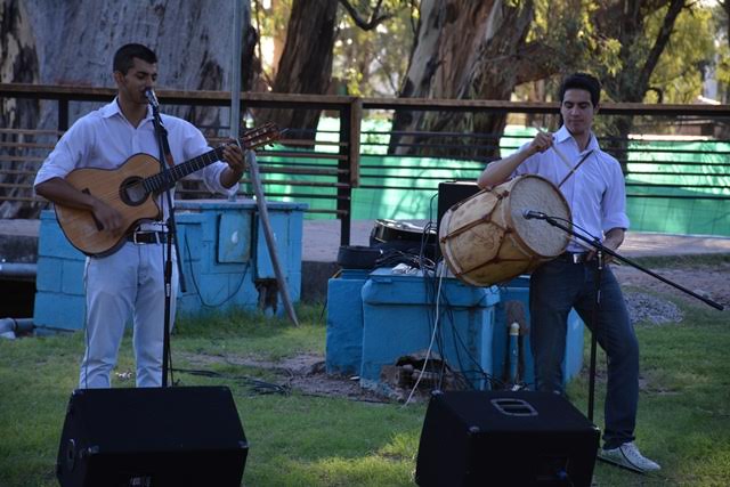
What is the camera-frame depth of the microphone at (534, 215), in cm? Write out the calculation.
Edges: (522, 215), (550, 217)
True size across the line of sight ≈ 13.6 cm
Size in the image = √((550 - 522)² + (217 - 215)²) = 28 px
Focal length ≈ 1840 px
Depth = focal length × true size / size in the image = 1840 × 13.6 / 28 = 893.7 cm
